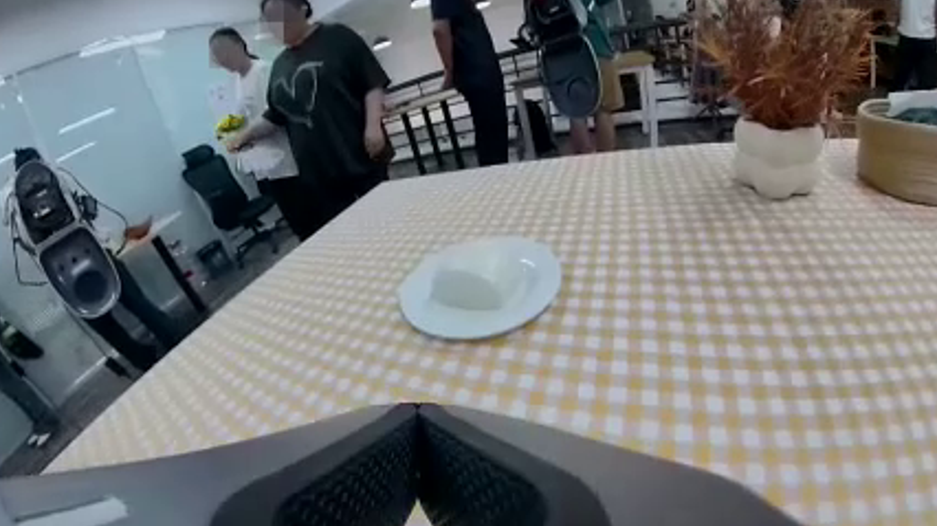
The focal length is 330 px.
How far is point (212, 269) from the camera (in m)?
2.77
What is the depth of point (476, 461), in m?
0.07
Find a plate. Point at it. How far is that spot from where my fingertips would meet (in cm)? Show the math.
Where the fingertips would meet: at (401, 389), depth ≈ 10.7 cm
Plate: at (476, 289), depth ≈ 31.8 cm
Forward = object depth - fingertip depth = 31.8 - 10.7 = 21.1 cm
Right of the fingertips ≈ 5.9 cm
Down from the fingertips ≈ 0.1 cm
Total distance = √(forward² + right² + down²) = √(21.1² + 5.9² + 0.1²) = 21.9 cm
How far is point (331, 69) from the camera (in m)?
1.29
